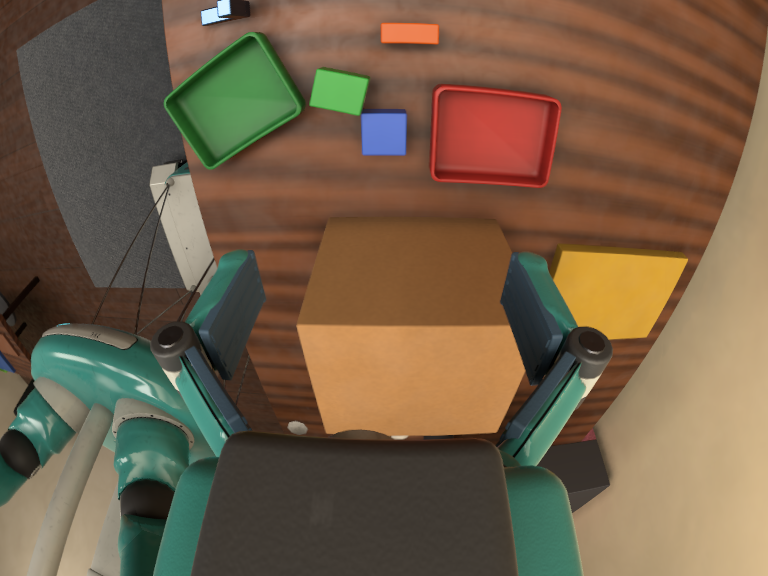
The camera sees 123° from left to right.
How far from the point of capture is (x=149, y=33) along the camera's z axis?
31.19 inches

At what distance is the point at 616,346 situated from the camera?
0.555 m

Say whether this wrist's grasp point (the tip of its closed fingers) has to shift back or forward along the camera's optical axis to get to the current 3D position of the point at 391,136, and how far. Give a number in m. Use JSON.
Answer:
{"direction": "forward", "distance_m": 0.191}

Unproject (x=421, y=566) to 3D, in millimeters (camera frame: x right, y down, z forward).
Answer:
(3, 24, 25)

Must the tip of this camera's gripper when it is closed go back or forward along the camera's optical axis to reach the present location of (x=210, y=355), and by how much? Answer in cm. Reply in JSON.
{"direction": "back", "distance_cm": 3.4}

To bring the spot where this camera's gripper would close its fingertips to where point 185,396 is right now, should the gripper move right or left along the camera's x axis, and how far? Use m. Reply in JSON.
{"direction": "left", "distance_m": 0.055}

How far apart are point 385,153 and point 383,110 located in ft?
0.145

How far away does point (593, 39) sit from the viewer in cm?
26.4

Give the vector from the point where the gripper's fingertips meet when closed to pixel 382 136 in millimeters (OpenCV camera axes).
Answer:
(-1, -142, 191)

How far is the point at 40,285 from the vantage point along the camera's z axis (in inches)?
60.17

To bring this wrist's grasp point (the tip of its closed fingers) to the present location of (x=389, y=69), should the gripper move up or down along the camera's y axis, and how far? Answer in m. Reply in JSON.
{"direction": "up", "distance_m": 0.209}

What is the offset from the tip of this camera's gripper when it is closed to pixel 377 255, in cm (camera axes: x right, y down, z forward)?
(-0.6, -2.7, 21.2)

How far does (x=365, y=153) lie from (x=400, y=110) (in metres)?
0.056

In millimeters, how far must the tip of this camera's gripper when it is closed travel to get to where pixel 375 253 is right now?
217

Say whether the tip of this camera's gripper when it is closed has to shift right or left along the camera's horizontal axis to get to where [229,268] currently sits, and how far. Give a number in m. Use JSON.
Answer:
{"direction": "left", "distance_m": 0.054}

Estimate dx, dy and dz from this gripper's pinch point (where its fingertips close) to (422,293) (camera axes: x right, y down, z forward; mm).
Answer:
(33, 10, 167)

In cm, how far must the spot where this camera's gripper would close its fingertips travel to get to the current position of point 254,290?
4.9

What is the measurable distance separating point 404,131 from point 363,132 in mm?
40

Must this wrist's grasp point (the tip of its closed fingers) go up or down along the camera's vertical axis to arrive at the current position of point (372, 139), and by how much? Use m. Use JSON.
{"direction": "up", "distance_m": 0.140}

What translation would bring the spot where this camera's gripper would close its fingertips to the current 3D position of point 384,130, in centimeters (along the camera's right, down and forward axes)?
(0.1, -14.7, 18.7)
